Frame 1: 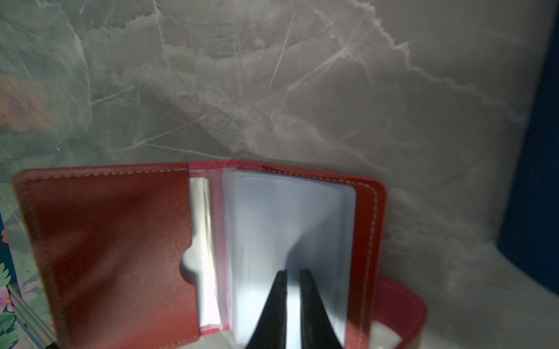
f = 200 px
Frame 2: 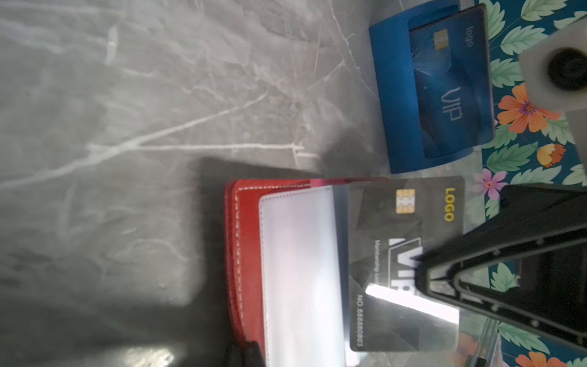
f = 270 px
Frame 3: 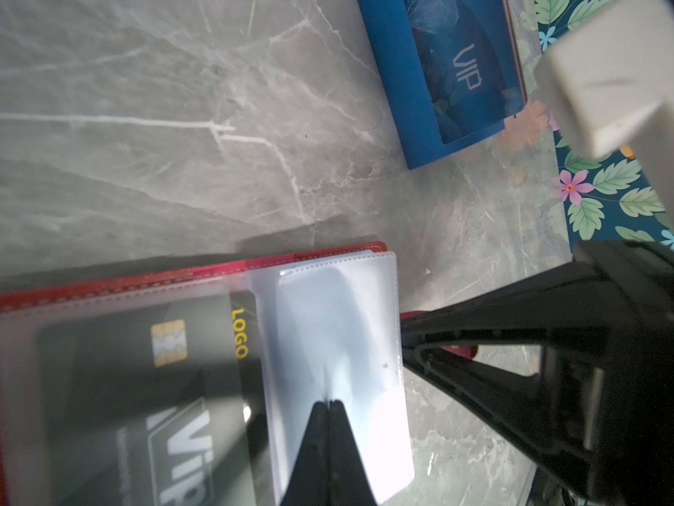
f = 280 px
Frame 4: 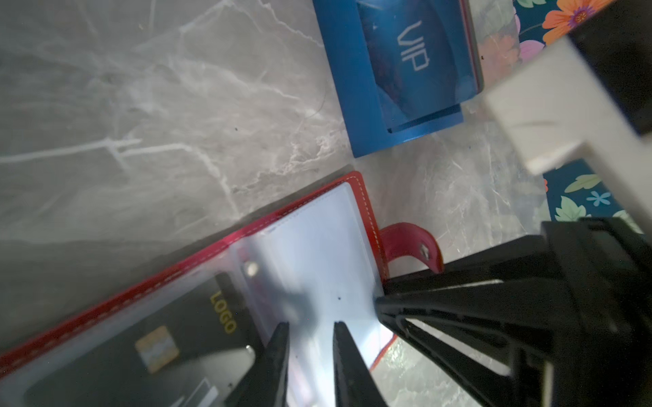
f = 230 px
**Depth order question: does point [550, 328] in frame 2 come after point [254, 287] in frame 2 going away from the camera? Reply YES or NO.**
YES.

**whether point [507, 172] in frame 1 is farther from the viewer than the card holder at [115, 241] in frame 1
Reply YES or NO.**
NO.

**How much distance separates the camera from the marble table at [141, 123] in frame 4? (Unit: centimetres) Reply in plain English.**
8.1 cm.

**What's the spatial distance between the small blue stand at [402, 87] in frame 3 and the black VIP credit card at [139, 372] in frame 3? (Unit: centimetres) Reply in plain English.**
About 18.2 cm.

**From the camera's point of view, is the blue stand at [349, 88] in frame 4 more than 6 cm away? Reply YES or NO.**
YES.

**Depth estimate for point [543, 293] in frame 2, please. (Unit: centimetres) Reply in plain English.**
14.8 cm from the camera.

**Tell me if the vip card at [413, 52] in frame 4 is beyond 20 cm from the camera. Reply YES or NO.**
NO.

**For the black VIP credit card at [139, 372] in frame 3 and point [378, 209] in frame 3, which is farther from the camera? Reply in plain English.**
Point [378, 209] in frame 3, by depth.

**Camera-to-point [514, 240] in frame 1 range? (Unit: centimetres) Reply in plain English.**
Roughly 6.5 cm.

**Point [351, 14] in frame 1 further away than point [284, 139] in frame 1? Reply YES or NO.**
NO.

